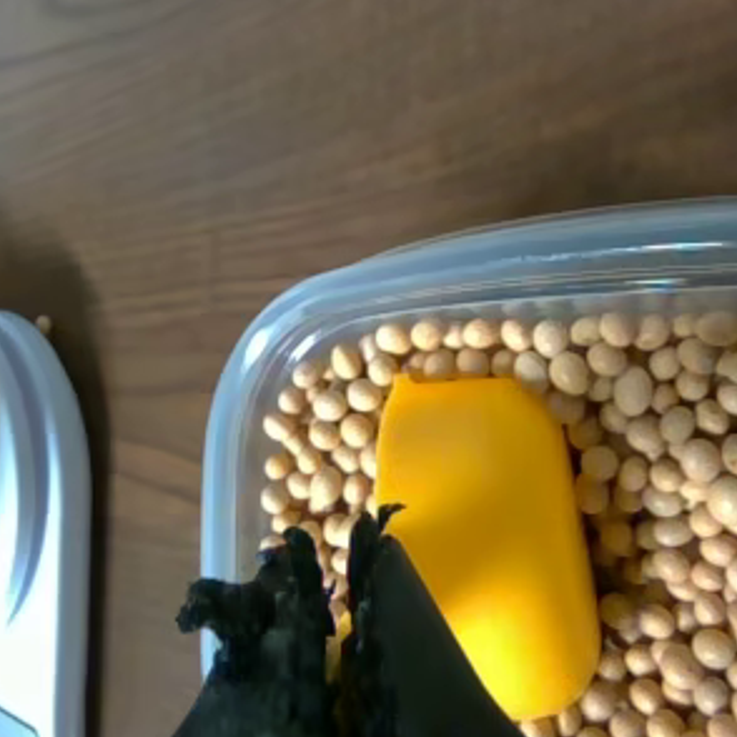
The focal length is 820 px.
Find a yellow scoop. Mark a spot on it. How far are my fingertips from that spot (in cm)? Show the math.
Where the fingertips would meet: pixel (311, 617), depth: about 9.5 cm
Yellow scoop: pixel (475, 462), depth: about 14.0 cm
Forward = object depth - fingertip depth = 14.0 - 9.5 = 4.5 cm
Right of the fingertips: about 2.8 cm
Down from the fingertips: about -1.0 cm
Distance = sqrt(forward^2 + right^2 + down^2) = sqrt(4.5^2 + 2.8^2 + (-1.0)^2) = 5.4 cm
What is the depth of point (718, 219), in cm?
11.3
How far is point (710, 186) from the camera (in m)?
0.180
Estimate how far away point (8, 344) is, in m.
0.334
